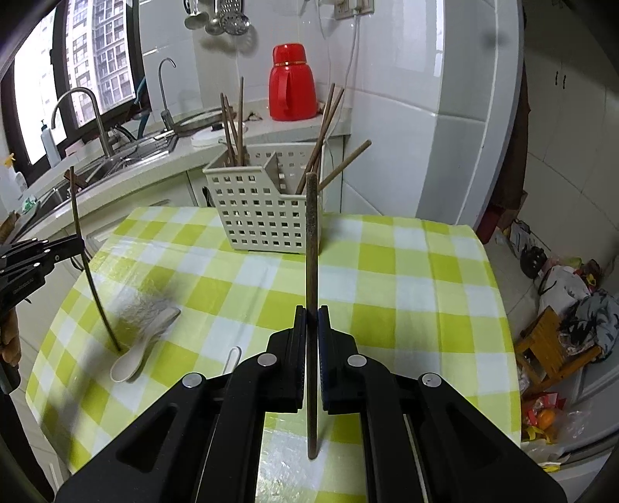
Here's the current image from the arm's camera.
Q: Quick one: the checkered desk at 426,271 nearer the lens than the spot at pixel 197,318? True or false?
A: false
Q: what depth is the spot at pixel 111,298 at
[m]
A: About 0.304 m from the camera.
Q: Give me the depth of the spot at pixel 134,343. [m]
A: About 0.249 m.
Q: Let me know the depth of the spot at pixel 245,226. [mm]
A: Maybe 330 mm.
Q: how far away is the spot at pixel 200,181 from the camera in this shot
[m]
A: About 0.557 m from the camera.
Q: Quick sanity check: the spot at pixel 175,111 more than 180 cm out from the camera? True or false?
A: false
